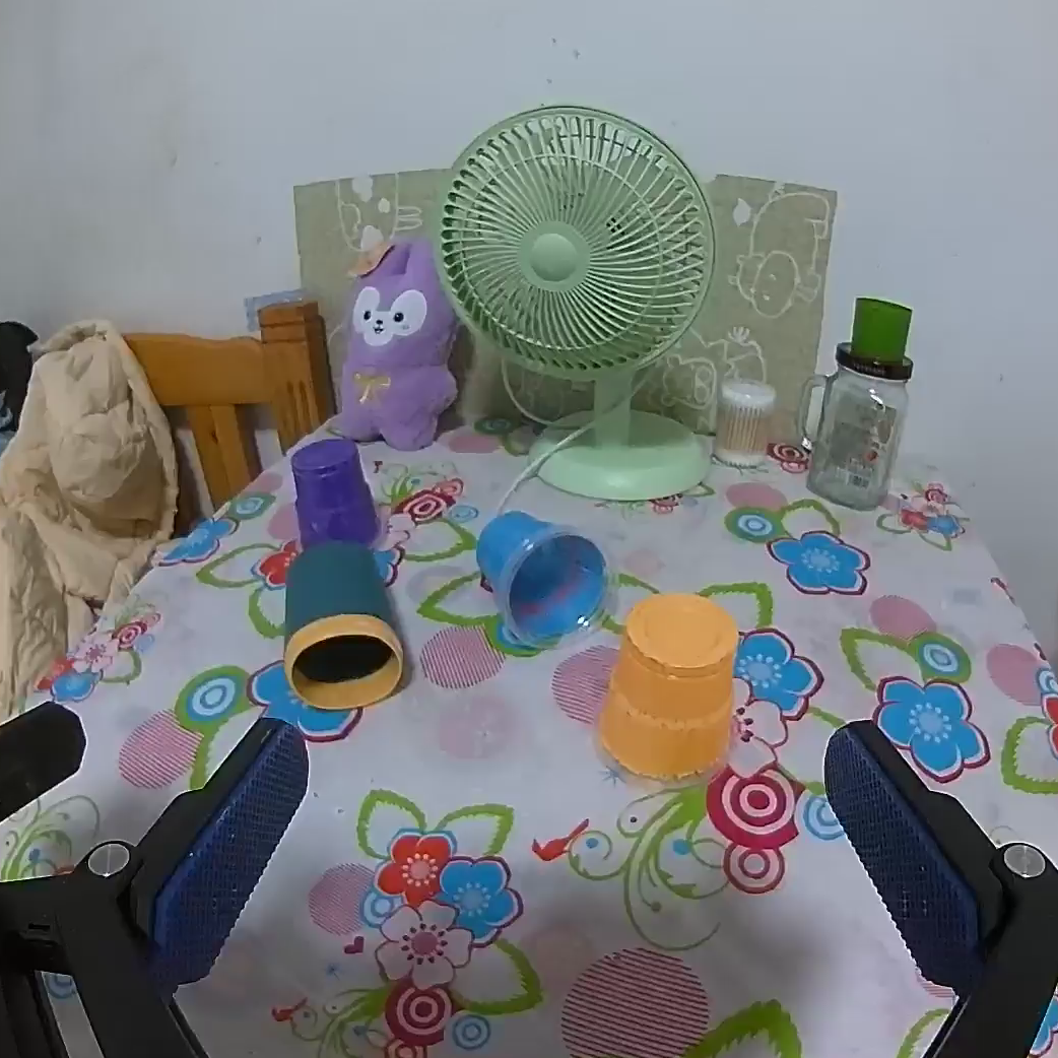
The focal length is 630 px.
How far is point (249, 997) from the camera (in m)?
0.189
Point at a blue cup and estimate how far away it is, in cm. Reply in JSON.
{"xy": [543, 580], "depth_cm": 42.0}
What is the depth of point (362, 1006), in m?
0.195
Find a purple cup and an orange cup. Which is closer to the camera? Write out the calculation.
Purple cup: at (335, 492), depth ≈ 43.9 cm
Orange cup: at (673, 683), depth ≈ 26.5 cm
Depths: 26.5 < 43.9
Closer to the camera: orange cup
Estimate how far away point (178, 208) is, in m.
0.620
